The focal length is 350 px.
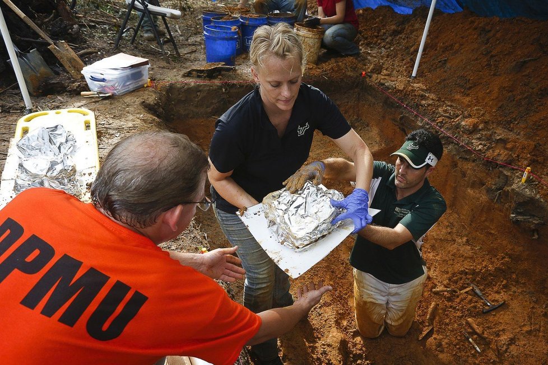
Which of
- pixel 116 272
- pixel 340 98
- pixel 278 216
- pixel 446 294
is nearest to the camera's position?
pixel 116 272

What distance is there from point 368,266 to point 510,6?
474 centimetres

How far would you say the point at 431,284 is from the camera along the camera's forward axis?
370 centimetres

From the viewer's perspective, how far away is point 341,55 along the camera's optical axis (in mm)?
6027

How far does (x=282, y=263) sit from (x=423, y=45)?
169 inches

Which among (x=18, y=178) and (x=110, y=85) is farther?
(x=110, y=85)

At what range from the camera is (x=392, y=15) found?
6535 mm

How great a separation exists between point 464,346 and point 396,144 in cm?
281

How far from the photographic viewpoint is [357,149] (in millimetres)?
2324

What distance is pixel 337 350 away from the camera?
3016mm

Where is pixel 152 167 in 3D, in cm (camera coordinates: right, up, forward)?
(-41, 5, 119)

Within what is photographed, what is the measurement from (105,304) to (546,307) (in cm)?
396

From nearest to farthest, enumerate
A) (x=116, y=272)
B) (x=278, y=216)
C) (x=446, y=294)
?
1. (x=116, y=272)
2. (x=278, y=216)
3. (x=446, y=294)

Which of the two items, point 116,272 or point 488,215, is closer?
point 116,272

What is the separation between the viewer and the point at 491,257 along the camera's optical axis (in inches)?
148

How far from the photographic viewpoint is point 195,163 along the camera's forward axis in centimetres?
127

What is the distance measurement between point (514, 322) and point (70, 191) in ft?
12.8

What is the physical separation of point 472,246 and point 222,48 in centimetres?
436

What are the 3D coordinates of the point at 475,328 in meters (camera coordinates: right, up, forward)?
(1.86, -1.34, 3.24)

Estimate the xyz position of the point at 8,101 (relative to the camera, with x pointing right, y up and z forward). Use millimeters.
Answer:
(-3336, 1023, 4418)

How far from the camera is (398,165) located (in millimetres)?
2410

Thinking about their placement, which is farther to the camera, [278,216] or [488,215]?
[488,215]

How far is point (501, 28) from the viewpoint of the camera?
4.86m
